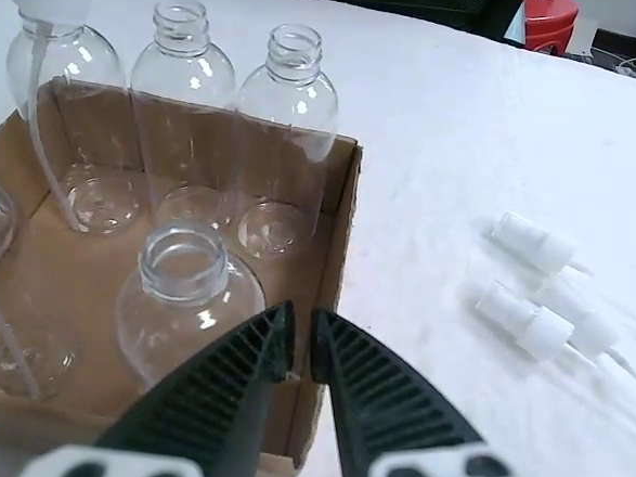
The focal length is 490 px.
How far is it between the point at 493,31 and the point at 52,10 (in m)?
0.582

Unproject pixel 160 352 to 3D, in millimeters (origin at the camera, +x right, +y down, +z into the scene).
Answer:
(-42, 31, 132)

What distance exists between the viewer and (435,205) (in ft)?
1.001

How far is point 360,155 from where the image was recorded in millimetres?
240

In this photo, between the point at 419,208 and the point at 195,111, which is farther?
the point at 419,208

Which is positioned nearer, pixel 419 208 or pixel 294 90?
pixel 294 90

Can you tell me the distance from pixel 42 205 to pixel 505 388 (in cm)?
25.4

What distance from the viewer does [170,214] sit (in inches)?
10.38

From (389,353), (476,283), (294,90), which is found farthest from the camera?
(476,283)

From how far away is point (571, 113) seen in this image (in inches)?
15.30

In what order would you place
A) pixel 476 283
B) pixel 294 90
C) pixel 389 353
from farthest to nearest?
pixel 476 283 → pixel 294 90 → pixel 389 353

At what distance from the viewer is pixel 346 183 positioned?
25.9 cm

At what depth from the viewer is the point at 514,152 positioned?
0.349m

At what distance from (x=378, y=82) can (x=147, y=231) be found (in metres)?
0.214

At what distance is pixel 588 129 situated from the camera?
1.245 ft

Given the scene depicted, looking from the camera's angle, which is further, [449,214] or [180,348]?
[449,214]

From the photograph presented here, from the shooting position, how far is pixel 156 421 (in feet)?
0.292

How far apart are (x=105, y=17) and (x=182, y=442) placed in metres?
0.383

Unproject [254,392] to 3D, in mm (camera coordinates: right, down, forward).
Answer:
(-14, 33, 105)

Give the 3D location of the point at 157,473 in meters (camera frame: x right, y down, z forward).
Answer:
(-0.024, 0.035, 0.073)

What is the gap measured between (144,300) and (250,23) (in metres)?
0.334

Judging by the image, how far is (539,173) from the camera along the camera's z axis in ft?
1.108

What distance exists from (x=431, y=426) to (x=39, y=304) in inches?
8.10
